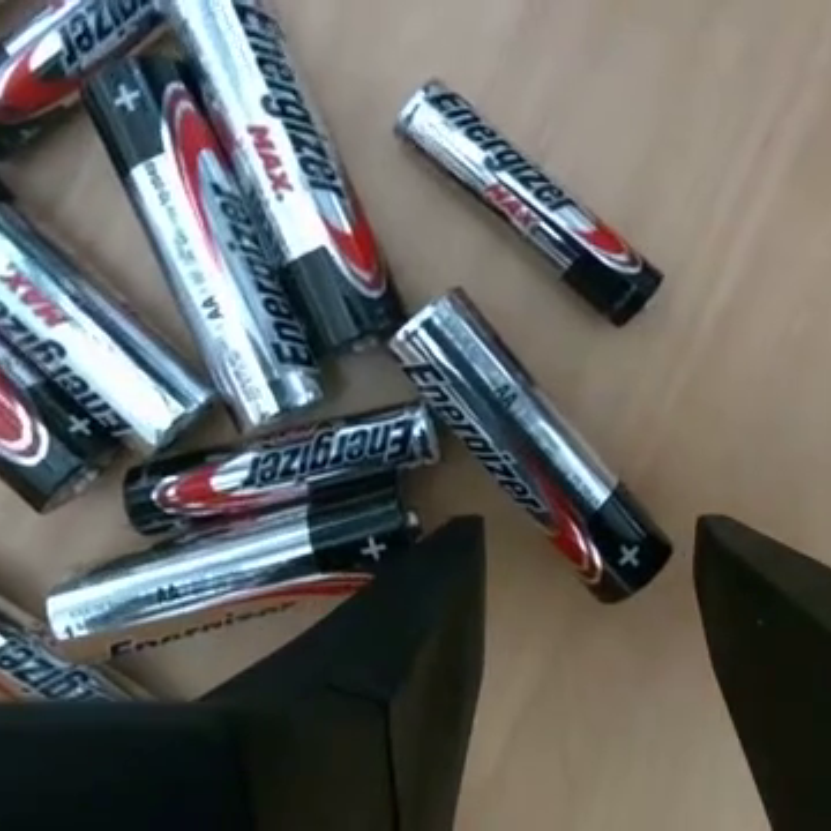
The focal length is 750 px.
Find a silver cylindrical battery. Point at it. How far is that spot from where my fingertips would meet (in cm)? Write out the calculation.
Where the fingertips would meet: at (593, 554), depth ≈ 11.0 cm
Silver cylindrical battery: at (495, 407), depth ≈ 10.1 cm
Forward = object depth - fingertip depth = 10.1 - 11.0 = -0.9 cm
Right of the fingertips ≈ -1.4 cm
Down from the fingertips ≈ -2.1 cm
Distance = √(forward² + right² + down²) = √((-0.9)² + (-1.4)² + (-2.1)²) = 2.7 cm
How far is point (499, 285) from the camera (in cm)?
11.1
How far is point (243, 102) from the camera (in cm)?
9.5
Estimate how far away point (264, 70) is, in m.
0.10
